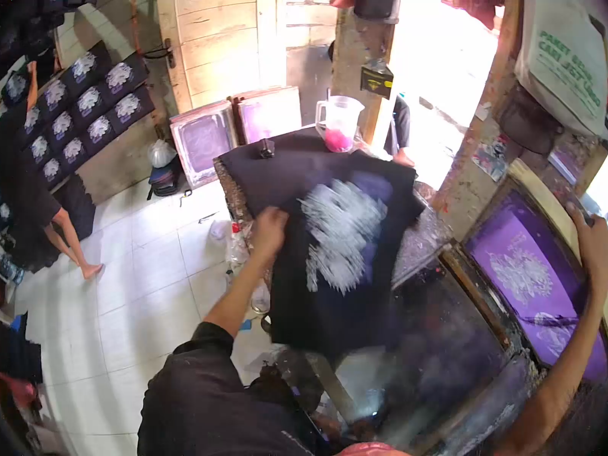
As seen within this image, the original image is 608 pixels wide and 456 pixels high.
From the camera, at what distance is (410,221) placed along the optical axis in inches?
27.39

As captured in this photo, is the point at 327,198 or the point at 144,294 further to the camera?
the point at 144,294

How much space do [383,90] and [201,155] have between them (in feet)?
4.286

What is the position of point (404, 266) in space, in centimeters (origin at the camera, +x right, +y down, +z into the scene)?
(29.1, 11.2, 63.1)

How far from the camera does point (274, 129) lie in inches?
61.72

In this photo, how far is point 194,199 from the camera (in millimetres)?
1540

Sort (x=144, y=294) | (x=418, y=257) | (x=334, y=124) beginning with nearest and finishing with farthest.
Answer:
(x=418, y=257) → (x=334, y=124) → (x=144, y=294)

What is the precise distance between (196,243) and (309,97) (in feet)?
4.881

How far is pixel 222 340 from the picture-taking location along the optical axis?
377 millimetres

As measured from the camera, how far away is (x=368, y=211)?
554 mm

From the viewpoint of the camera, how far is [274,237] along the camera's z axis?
1.647 feet

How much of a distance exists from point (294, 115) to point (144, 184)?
4.384 feet

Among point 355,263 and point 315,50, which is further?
point 315,50

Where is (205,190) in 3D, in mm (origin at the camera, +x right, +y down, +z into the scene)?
(-717, -270, 1579)

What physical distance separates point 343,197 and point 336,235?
0.093 m

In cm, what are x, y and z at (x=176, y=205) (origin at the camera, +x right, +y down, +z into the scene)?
(-92.6, -16.2, 151.0)

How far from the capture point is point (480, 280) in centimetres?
57.9

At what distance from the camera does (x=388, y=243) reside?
23.37 inches

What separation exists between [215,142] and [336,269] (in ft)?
4.627

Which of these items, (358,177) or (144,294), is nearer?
(358,177)

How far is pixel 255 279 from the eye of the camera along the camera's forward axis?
0.466 metres

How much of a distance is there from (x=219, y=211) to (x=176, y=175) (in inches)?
20.24

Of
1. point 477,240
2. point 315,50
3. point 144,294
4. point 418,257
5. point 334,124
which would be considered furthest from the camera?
point 315,50
